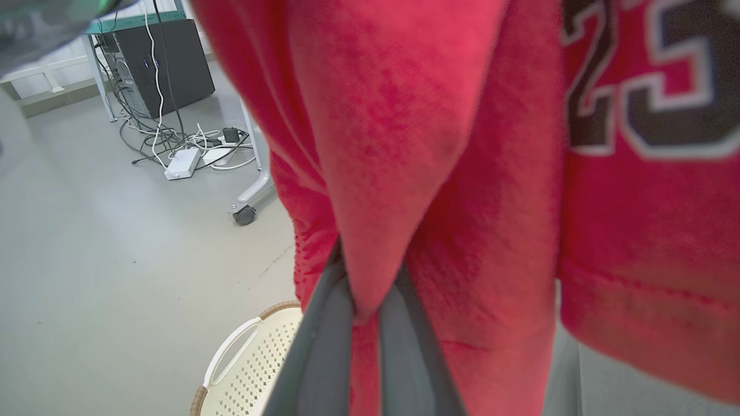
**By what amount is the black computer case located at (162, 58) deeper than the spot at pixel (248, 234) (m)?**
0.627

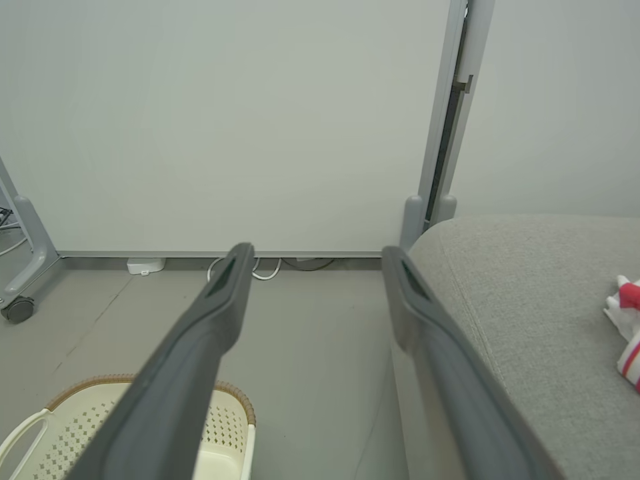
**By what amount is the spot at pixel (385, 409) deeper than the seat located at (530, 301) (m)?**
0.278

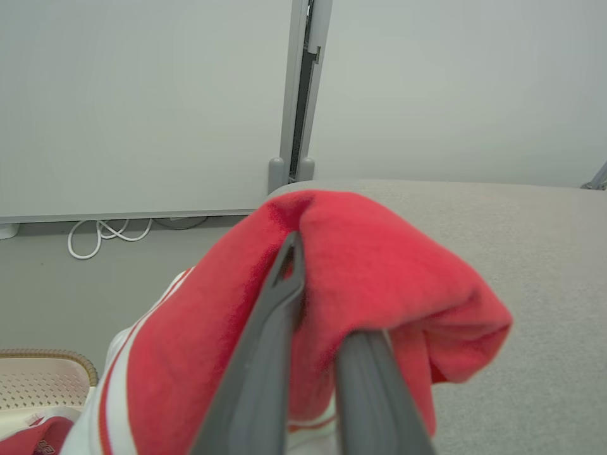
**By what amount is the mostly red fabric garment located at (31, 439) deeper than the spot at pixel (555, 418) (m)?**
0.100

